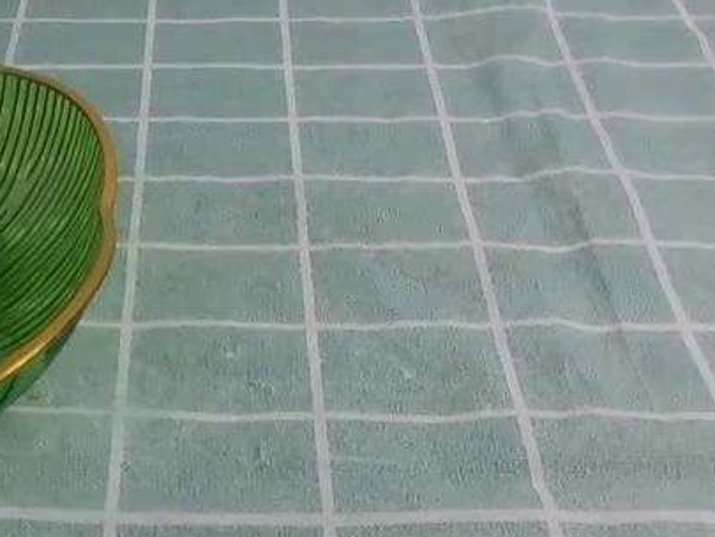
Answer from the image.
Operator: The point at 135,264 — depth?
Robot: Roughly 0.444 m.
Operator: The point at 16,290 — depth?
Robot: Roughly 0.406 m.
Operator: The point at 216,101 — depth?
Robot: Roughly 0.537 m.
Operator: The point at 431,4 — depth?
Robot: Roughly 0.612 m.
